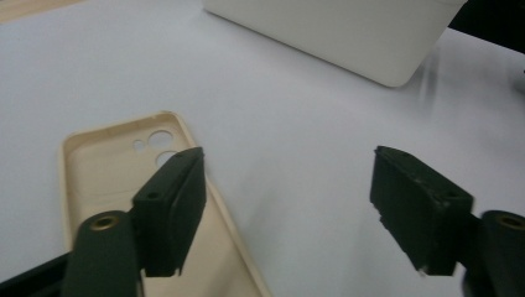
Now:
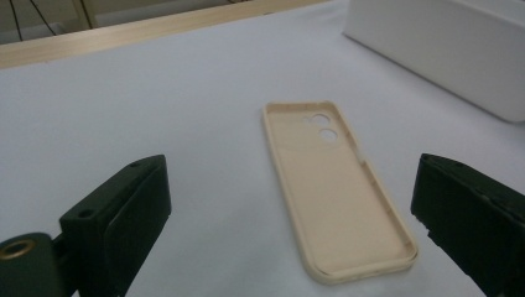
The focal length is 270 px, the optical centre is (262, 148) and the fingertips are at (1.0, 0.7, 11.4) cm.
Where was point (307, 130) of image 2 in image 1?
[137, 161]
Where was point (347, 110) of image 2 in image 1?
[199, 116]
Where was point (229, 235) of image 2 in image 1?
out of view
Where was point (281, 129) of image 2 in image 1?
[95, 168]
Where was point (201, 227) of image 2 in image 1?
out of view
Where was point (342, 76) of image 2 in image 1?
[197, 67]
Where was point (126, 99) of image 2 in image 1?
out of view
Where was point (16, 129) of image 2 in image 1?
out of view
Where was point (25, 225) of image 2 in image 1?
out of view
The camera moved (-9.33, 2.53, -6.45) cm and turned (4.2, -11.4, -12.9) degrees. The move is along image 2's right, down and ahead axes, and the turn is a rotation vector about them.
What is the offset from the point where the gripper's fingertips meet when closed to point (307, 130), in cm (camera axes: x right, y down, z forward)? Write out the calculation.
Same point in image 1: (137, 161)
Lens distortion: small
Corrected for the turn = (137, 161) rotated by (-4.2, 11.4, 12.9) degrees = (195, 159)
Disparity in x = 195 - 307 = -112 px
Pixels from centre = 195 - 262 = -67 px
Depth = (focal length × move right - pixels from centre × move ahead) / disparity = (270 × (-9.33) - (-67) × (-6.45)) / (-112) = (-2519.1 - 432.15) / (-112) = -2951.25 / (-112) = 26.4 cm
Right of the camera = (x - centre x) × depth / focal length = (307 - 262) × 26.4 / 270 = 4.4 cm
Down from the camera = (y - centre y) × depth / focal length = (130 - 148) × 26.4 / 270 = -1.8 cm
Offset = (right, down, depth) - fingertips = (4.4, -1.8, 26.4) - (1.0, 0.7, 11.4) = (3.4, -2.5, 15.0) cm
Between the fingers? no
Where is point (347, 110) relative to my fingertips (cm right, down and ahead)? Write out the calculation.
Same point in image 1: (199, 116)
Lens distortion: small
Corrected for the turn = (199, 116) rotated by (-4.2, 11.4, 12.9) degrees = (260, 129)
Disparity in x = 260 - 347 = -87 px
Pixels from centre = 260 - 262 = -2 px
Depth = (focal length × move right - pixels from centre × move ahead) / disparity = (270 × (-9.33) - (-2) × (-6.45)) / (-87) = (-2519.1 - 12.9) / (-87) = -2532 / (-87) = 29.1 cm
Right of the camera = (x - centre x) × depth / focal length = (347 - 262) × 29.1 / 270 = 9.2 cm
Down from the camera = (y - centre y) × depth / focal length = (110 - 148) × 29.1 / 270 = -4.1 cm
Offset = (right, down, depth) - fingertips = (9.2, -4.1, 29.1) - (1.0, 0.7, 11.4) = (8.2, -4.8, 17.7) cm
Between the fingers? no
